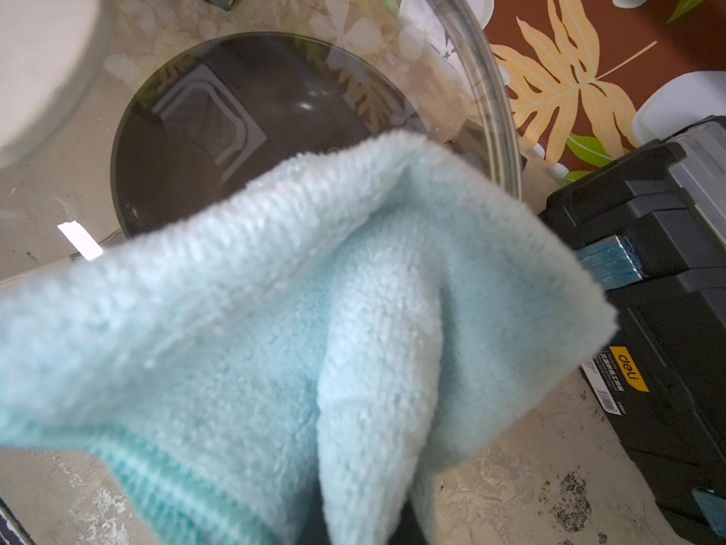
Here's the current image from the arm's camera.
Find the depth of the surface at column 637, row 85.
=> 39.2 cm.
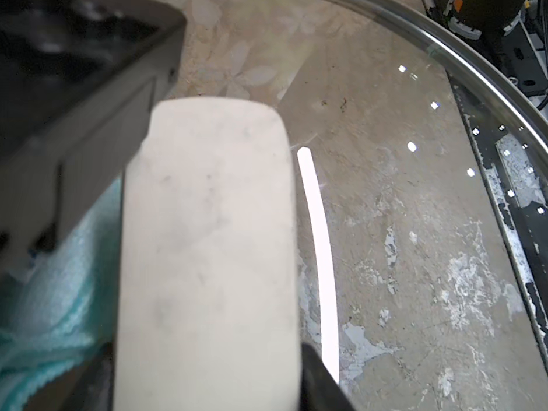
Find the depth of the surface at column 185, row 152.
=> 8.8 cm.
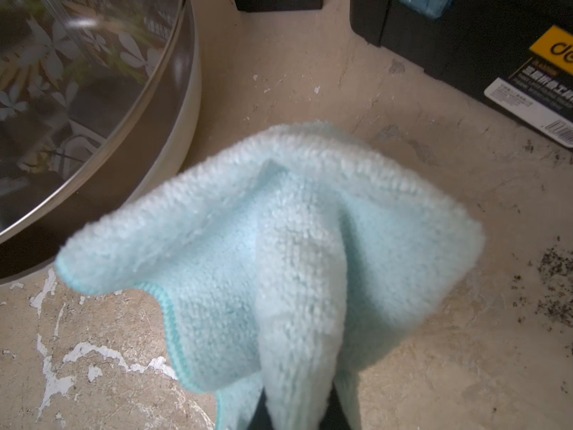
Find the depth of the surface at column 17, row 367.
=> 24.7 cm.
